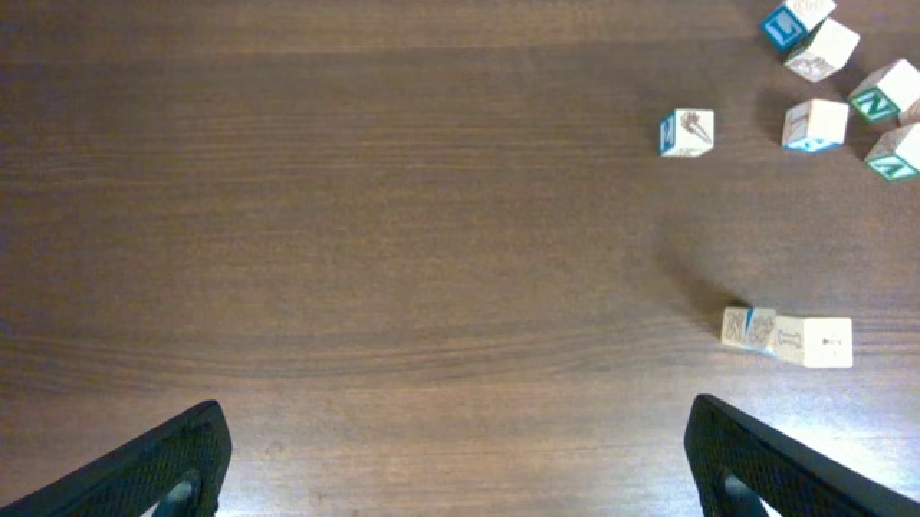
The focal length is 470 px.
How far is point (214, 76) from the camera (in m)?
0.39
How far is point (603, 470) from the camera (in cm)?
37.7
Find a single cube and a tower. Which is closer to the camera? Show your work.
Single cube: at (684, 132), depth ≈ 35.9 cm
Tower: at (787, 335), depth ≈ 30.8 cm
Comparison: 30.8 < 35.9
Closer: tower
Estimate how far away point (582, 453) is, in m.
0.38
